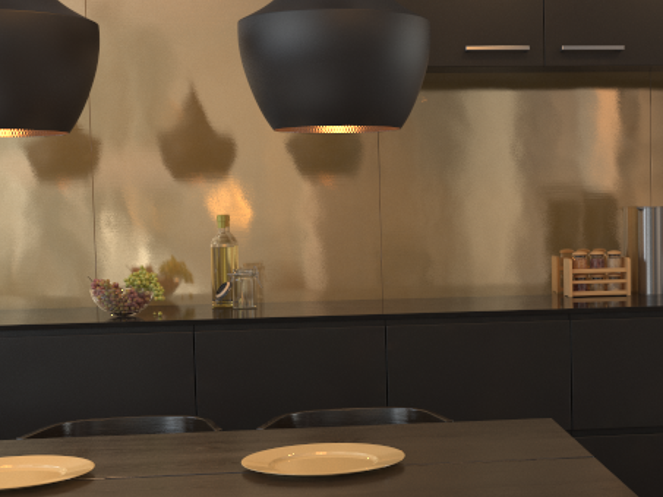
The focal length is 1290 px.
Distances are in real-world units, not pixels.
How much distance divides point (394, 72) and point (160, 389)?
1.97m

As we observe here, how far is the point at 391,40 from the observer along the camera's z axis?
265cm

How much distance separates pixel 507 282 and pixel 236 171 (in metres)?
1.12

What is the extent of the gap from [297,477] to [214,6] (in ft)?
8.79

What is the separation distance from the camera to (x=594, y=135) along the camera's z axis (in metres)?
5.02

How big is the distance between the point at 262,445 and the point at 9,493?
65cm

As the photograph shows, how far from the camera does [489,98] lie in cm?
501

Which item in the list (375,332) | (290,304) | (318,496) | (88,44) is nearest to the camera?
(318,496)

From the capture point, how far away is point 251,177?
5011 millimetres

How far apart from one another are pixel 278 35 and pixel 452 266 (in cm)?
250

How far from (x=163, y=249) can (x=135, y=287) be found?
517 mm

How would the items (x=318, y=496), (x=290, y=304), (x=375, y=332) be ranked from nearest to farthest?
(x=318, y=496)
(x=375, y=332)
(x=290, y=304)

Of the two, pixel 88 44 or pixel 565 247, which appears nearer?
pixel 88 44

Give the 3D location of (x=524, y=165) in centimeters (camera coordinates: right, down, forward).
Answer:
(75, -32, 502)

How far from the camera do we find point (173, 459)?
2.99 m

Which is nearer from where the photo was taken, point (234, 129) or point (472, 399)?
point (472, 399)

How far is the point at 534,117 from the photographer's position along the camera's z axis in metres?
5.01

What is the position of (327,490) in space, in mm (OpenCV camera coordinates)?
(-8, 484, 2592)

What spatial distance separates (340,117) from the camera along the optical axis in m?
2.67

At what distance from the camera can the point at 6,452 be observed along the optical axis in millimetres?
3170

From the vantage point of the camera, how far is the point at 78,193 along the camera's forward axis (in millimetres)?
5007

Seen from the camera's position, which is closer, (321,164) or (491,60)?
(491,60)

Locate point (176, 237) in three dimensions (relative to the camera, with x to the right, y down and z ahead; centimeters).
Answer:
(-58, -4, 502)
